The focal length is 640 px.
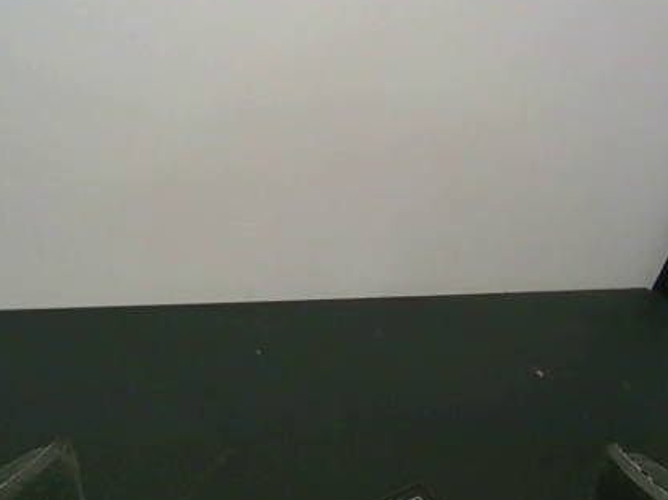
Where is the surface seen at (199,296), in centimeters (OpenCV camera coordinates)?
(-14.8, 5.2, 70.0)

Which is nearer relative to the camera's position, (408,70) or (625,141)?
(408,70)

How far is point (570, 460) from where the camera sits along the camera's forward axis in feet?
1.84

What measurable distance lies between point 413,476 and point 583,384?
258 mm

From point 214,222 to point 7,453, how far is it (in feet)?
0.96

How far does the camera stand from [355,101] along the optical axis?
641 millimetres

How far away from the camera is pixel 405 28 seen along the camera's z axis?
61.9 cm

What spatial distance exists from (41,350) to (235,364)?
174 millimetres

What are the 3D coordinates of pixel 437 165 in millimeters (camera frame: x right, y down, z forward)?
(116, -94, 713)

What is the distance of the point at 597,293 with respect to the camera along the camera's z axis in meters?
0.87

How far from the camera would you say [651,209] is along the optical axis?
86.1 cm

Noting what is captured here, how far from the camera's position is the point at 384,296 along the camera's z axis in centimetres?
75.9

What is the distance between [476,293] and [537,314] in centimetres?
8.5

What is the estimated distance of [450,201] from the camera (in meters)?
0.74

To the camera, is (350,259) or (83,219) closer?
(83,219)

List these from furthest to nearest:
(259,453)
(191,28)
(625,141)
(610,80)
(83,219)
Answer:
(625,141) > (610,80) > (83,219) > (191,28) > (259,453)

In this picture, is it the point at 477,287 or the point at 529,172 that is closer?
the point at 529,172

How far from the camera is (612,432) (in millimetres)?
606

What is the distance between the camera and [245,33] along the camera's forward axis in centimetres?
57.4

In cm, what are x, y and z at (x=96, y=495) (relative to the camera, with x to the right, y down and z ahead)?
(-16.8, 17.4, 44.2)

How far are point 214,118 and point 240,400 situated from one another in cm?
26.3

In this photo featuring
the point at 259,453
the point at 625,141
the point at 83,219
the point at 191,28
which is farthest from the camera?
the point at 625,141

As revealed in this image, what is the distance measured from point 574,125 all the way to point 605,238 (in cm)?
19.5
